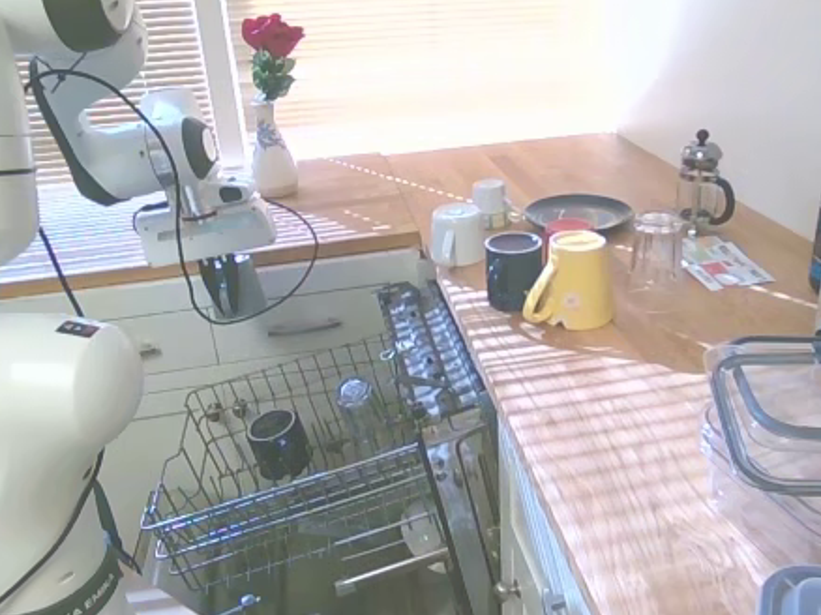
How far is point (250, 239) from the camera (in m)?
1.123
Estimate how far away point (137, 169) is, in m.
0.959
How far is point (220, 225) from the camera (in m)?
1.116
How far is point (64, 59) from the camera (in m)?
0.748
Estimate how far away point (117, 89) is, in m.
0.801
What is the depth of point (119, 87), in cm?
79.9
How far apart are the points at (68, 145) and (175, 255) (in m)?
0.274
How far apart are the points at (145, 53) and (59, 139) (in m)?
0.181
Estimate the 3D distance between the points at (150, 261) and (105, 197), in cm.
17.3
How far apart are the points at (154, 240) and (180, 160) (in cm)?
20.4
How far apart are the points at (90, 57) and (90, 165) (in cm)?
22.5
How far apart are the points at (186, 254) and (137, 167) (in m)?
0.201
